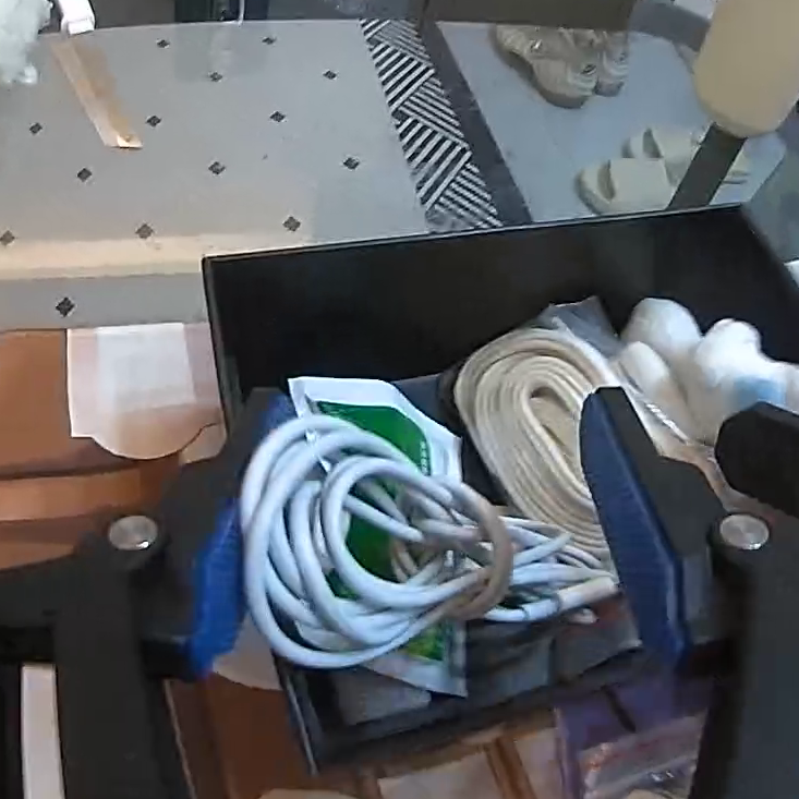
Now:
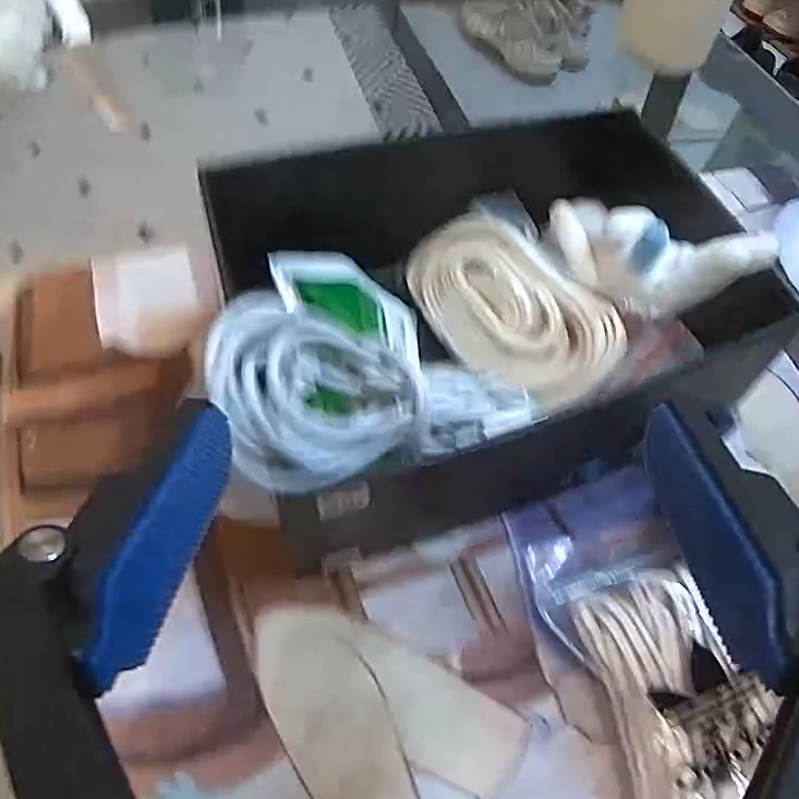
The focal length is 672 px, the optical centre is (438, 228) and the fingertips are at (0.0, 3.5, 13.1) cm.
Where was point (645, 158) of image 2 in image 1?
[746, 264]
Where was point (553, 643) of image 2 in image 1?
out of view
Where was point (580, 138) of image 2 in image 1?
[671, 235]
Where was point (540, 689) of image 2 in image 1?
out of view
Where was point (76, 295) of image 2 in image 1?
[46, 367]
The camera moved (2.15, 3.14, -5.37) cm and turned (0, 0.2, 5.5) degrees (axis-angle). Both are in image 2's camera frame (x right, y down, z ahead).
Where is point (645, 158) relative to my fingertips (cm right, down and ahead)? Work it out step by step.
Match in image 1: (746, 264)
Lens distortion: too large to triangulate
Depth by eye ≈ 25.8 cm
Right of the camera ≈ 8.3 cm
Down from the camera ≈ -2.8 cm
Offset = (right, down, depth) − fingertips = (8.3, -2.8, 25.8) − (0.0, 3.5, 13.1) = (8.3, -6.3, 12.7) cm
Would closing now pinch that exact spot? no
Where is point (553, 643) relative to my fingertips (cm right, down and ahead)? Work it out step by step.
Match in image 1: out of view, so can't triangulate
Depth by eye ≈ 17.9 cm
Right of the camera ≈ 3.6 cm
Down from the camera ≈ 13.0 cm
Offset = (right, down, depth) − fingertips = (3.6, 13.0, 17.9) − (0.0, 3.5, 13.1) = (3.6, 9.5, 4.8) cm
Would closing now pinch that exact spot? no
